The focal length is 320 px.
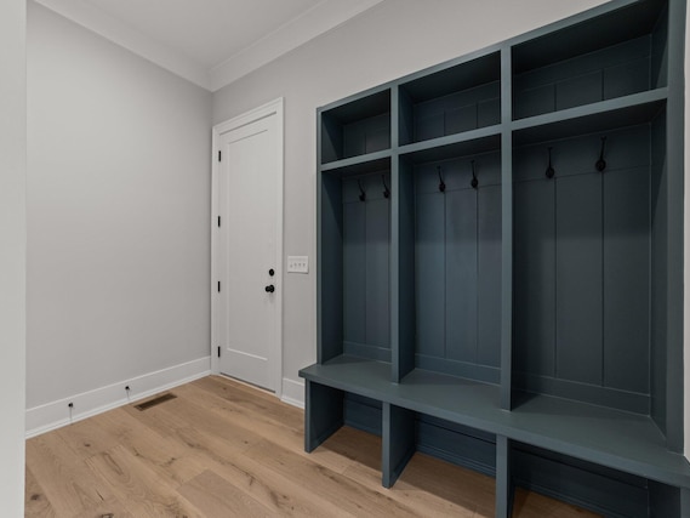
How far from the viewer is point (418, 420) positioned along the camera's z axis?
187cm

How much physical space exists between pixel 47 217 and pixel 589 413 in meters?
3.26

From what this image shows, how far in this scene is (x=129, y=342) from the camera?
8.34 ft

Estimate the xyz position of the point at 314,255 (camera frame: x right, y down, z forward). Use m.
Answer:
(-0.23, -0.03, 2.35)

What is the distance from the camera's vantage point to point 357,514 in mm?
1423

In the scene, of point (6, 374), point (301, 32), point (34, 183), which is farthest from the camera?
point (301, 32)

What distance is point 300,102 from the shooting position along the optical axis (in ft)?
8.08

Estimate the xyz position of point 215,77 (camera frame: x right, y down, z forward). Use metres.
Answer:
(-1.25, -1.74, 3.05)

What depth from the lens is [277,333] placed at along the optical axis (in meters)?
2.58

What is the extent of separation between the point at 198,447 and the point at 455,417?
4.96ft

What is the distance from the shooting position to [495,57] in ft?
4.92

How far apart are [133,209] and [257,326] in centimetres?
139

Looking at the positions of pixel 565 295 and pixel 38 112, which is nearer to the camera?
pixel 565 295

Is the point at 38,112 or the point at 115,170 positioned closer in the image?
the point at 38,112

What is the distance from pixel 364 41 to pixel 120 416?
311 centimetres

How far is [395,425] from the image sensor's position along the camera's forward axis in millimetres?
1652

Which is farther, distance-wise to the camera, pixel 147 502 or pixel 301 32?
pixel 301 32

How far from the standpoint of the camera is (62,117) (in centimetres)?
218

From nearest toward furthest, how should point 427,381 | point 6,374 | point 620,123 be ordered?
point 6,374, point 620,123, point 427,381

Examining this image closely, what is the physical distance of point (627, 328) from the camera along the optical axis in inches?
55.4

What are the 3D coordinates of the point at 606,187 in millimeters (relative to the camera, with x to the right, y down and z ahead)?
(1147, -314, 1441)

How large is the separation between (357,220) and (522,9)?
1.38 metres

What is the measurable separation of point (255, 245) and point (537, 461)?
237 centimetres
